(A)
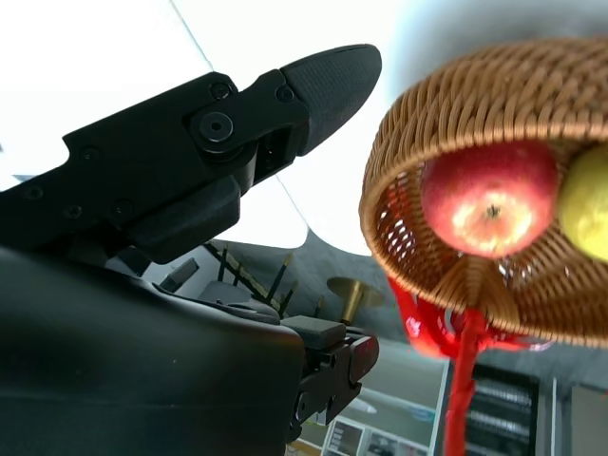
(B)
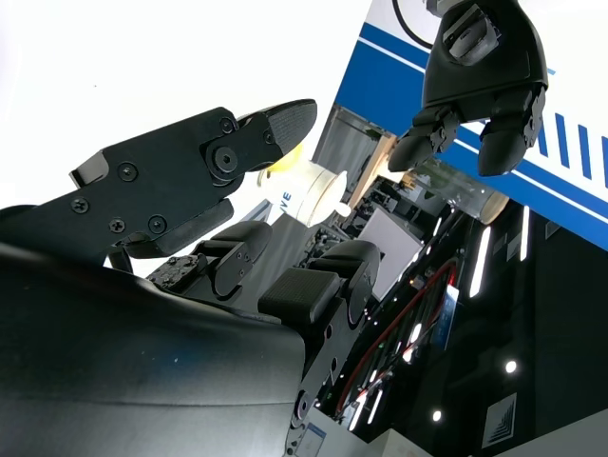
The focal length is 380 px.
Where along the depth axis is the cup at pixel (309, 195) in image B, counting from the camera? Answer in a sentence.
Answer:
The camera sees the cup at pixel (309, 195) in image B at a depth of 64.6 cm.
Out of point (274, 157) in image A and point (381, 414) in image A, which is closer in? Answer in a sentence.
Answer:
The nearer to the camera, of point (274, 157) in image A and point (381, 414) in image A, is point (274, 157) in image A.
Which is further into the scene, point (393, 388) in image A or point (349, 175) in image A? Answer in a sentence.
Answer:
Of point (393, 388) in image A and point (349, 175) in image A, the more remote from the camera is point (393, 388) in image A.
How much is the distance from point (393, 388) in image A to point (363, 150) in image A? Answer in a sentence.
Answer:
A string stretched from point (393, 388) in image A to point (363, 150) in image A would measure 329.2 cm.
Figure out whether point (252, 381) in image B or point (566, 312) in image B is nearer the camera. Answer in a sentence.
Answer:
Of point (566, 312) in image B and point (252, 381) in image B, the camera is closer to point (252, 381) in image B.
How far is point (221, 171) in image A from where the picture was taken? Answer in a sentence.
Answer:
As far as I can tell, point (221, 171) in image A is 7.8 cm from the camera.
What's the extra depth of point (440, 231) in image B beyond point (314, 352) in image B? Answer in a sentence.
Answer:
The depth of point (440, 231) in image B minus the depth of point (314, 352) in image B comes out to 501.8 cm.
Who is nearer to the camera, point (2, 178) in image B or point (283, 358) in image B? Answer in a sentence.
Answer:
Depth-wise, of point (2, 178) in image B and point (283, 358) in image B, the nearer is point (283, 358) in image B.
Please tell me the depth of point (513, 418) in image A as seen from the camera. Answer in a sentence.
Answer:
The distance between the lens and point (513, 418) in image A is 273.0 cm.
